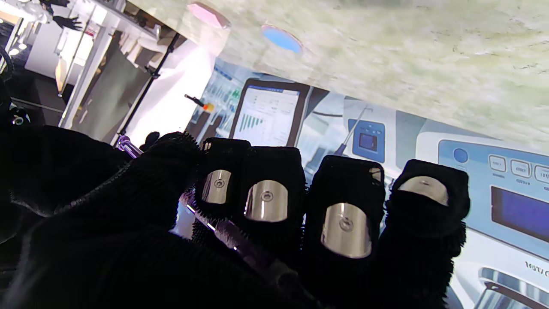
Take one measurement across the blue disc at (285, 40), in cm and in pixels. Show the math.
True size ~ 8.8 cm
Opposite edges: (261, 28), (302, 49)
Size in pixels = sqrt((302 - 261)**2 + (49 - 28)**2) = 46 px
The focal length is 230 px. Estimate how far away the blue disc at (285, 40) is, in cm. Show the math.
Depth = focal length * true size / size in pixels = 230 * 8.8 / 46 = 44.0 cm
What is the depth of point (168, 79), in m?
1.396
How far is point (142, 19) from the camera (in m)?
1.691
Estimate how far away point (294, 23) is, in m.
0.366
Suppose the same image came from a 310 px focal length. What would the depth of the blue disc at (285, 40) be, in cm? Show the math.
Depth = focal length * true size / size in pixels = 310 * 8.8 / 46 = 59.3 cm
